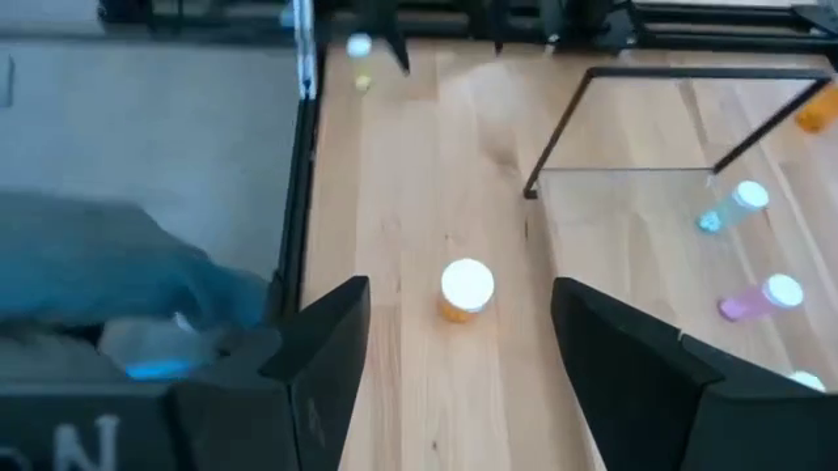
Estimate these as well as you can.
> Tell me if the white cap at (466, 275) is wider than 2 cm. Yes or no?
yes
